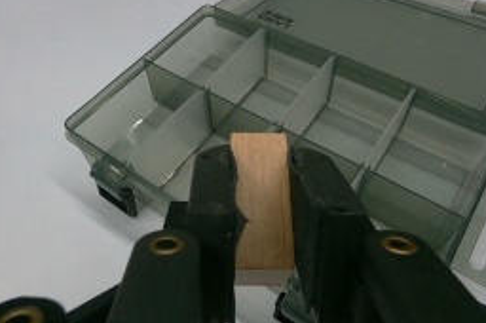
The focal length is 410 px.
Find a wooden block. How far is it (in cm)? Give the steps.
Position in the image: (266, 261)
Endpoints: (259, 134), (265, 284)
Size in pixels = √((265 − 259)² + (284 − 134)²) = 150 px
Physical size ≈ 3.5 cm
Distance = focal length × physical size / size in pixels = 410 × 3.5 / 150 = 9.6 cm
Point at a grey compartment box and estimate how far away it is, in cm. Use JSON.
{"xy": [319, 61], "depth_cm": 25.4}
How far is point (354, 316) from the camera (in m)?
0.076
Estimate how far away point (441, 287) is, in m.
0.060
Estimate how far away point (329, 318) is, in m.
0.078
